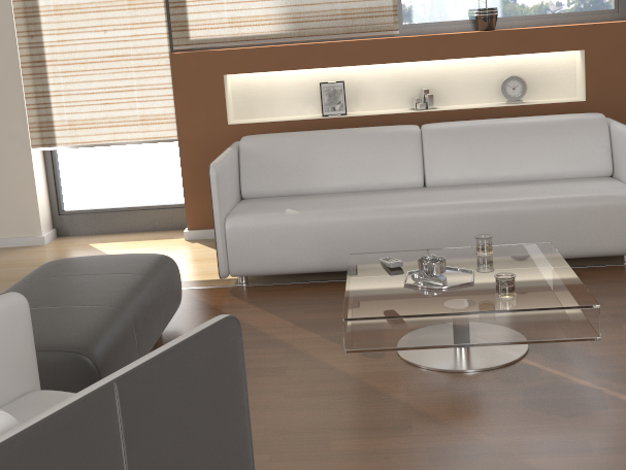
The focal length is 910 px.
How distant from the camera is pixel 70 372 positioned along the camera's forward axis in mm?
3091

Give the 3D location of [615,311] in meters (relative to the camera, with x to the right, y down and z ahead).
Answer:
(1.32, 0.33, 3.99)

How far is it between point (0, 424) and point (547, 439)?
1.79 meters

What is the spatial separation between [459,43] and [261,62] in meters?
1.24

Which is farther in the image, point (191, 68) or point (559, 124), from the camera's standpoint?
point (191, 68)

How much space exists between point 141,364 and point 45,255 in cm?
413

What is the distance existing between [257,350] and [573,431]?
4.67 ft

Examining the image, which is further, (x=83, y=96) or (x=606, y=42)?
(x=83, y=96)

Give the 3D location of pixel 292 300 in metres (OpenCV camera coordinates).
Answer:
(-0.10, 0.32, 4.52)

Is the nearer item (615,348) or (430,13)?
(615,348)

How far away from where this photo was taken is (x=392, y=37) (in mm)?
5696

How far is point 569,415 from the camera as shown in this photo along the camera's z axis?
3.04 meters

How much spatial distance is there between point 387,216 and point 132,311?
62.1 inches

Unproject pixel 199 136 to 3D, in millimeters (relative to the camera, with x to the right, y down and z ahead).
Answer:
(-722, -629, 5817)

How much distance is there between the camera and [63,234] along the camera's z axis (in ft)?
20.8

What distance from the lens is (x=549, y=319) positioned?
3.21 metres

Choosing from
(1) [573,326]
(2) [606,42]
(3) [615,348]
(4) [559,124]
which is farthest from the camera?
(2) [606,42]

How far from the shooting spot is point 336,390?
341 cm

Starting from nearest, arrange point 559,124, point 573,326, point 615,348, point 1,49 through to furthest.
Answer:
point 573,326
point 615,348
point 559,124
point 1,49

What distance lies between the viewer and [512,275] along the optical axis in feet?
11.0

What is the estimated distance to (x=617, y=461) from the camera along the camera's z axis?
8.96ft

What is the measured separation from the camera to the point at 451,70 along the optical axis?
586cm

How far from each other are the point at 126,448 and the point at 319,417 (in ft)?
4.40
